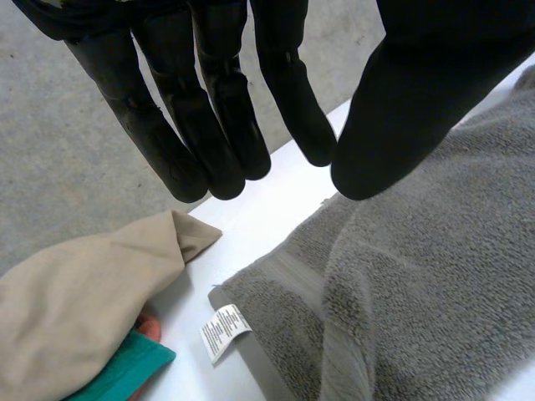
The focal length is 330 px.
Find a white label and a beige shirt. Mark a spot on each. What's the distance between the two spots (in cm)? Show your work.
White label: pixel (223, 330), depth ≈ 29.6 cm
Beige shirt: pixel (75, 301), depth ≈ 28.4 cm
Gap in the image plane ≈ 13.1 cm
Depth gap = 29.6 - 28.4 = 1.2 cm
Total distance = sqrt(gap in the image plane^2 + depth gap^2) = sqrt(13.1^2 + 1.2^2) = 13.2 cm
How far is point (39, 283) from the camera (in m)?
0.28
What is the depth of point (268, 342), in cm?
26.4
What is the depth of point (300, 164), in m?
0.58
